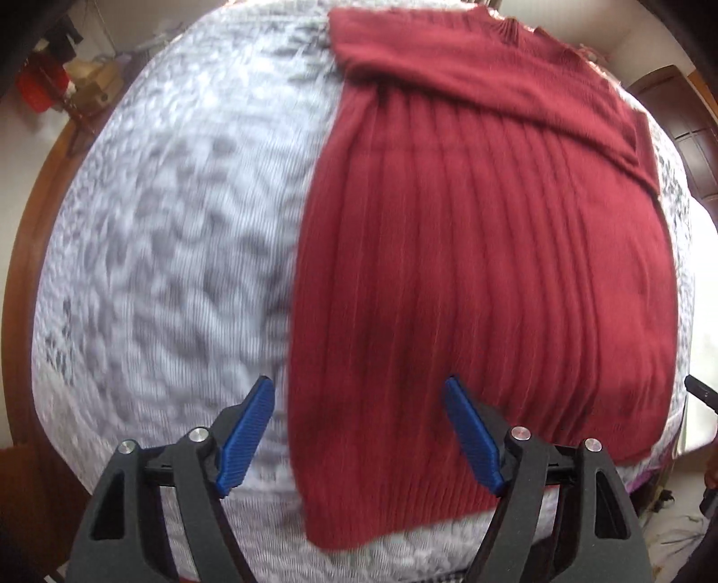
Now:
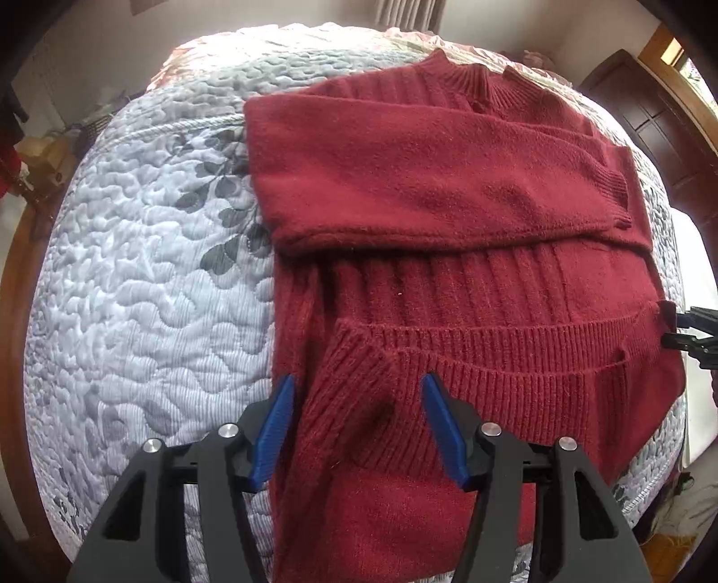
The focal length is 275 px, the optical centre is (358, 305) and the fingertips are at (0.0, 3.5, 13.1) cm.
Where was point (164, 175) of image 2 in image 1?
[260, 41]
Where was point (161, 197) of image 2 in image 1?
[259, 51]
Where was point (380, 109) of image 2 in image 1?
[430, 27]
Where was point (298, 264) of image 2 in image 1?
[363, 82]
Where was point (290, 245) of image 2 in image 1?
[359, 69]
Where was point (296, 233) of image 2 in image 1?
[365, 62]
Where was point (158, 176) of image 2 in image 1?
[255, 41]
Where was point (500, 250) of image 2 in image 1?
[512, 119]
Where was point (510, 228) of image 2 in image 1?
[520, 107]
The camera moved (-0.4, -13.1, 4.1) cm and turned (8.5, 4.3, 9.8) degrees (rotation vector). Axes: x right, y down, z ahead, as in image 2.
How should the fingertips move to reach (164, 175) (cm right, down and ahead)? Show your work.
Same point in image 1: (260, 41)
Lens distortion: too large to triangulate
Depth ~ 17.4 cm
Right of the camera ~ -16.8 cm
Down from the camera ~ -11.2 cm
Offset = (right, down, depth) - fingertips = (-16.8, -11.2, 17.4) - (0.0, 3.5, 13.1) = (-16.8, -14.7, 4.3) cm
Between the fingers? no
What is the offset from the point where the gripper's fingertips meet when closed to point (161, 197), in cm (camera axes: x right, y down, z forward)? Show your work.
Same point in image 1: (259, 51)
Lens distortion: too large to triangulate
Depth ~ 16.6 cm
Right of the camera ~ -15.7 cm
Down from the camera ~ -8.6 cm
Offset = (right, down, depth) - fingertips = (-15.7, -8.6, 16.6) - (0.0, 3.5, 13.1) = (-15.7, -12.1, 3.5) cm
Between the fingers? no
